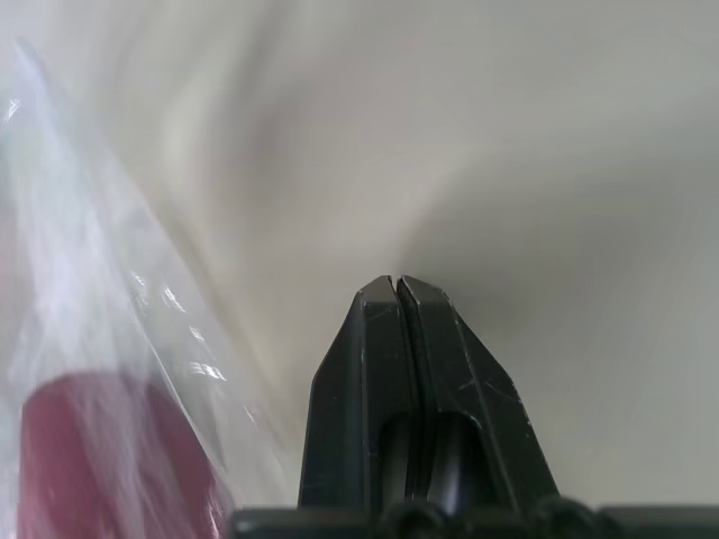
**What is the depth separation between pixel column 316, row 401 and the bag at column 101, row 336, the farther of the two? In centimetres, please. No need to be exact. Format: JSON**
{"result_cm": 6}

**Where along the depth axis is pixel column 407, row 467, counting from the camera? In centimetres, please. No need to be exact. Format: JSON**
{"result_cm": 7}

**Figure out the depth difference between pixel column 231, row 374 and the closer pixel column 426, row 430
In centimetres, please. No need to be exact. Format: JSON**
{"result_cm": 5}

